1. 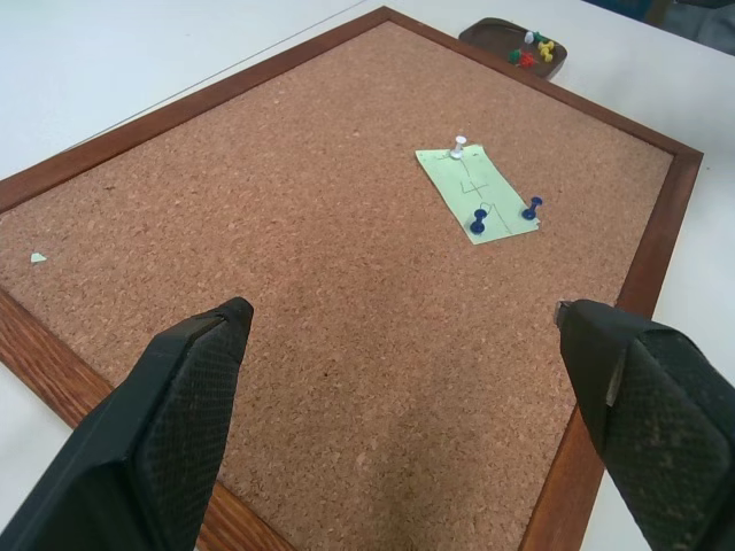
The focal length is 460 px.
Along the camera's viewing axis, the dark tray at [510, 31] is 43.0 centimetres out.
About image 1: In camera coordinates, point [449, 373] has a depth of 19.4 centimetres.
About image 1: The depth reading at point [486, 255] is 24.1 centimetres.
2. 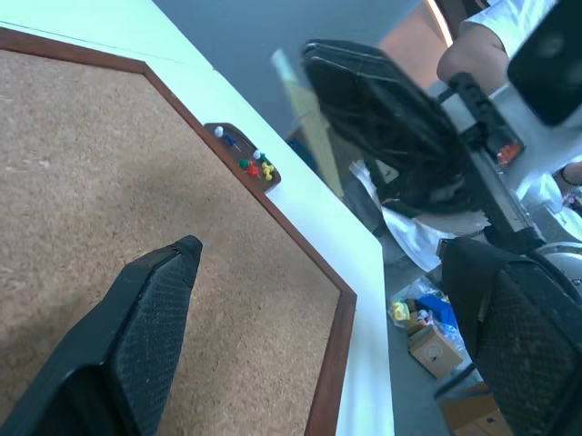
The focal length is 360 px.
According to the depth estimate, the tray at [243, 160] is 35.1 centimetres from the camera.
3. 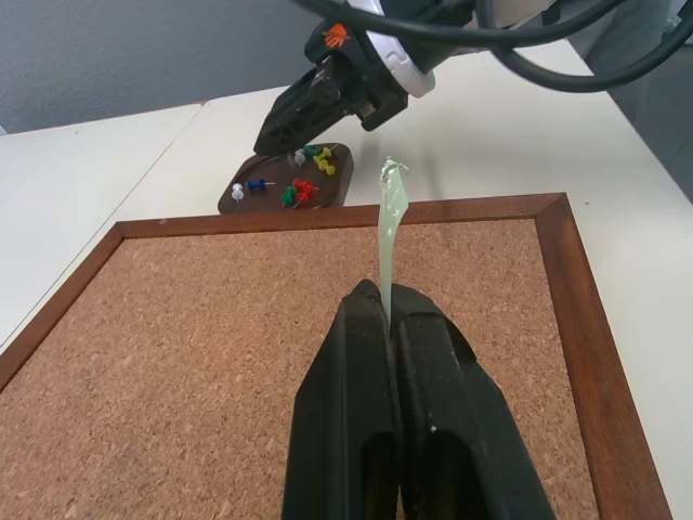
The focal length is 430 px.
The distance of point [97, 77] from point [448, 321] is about 81.0 centimetres.
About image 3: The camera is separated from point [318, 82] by 23.7 centimetres.
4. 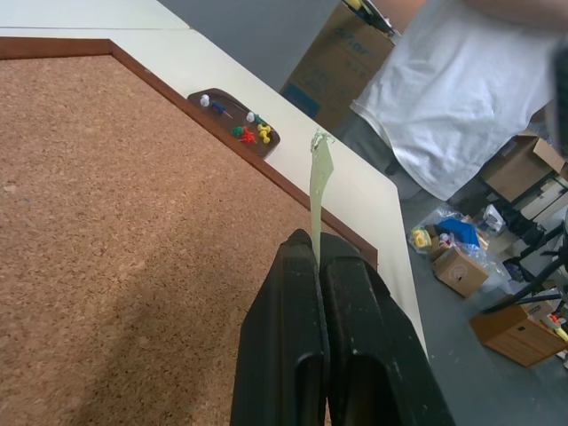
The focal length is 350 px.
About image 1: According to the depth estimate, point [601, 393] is 8.2 centimetres from the camera.
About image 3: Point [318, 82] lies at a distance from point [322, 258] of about 9.9 centimetres.
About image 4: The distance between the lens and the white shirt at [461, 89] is 65.8 centimetres.
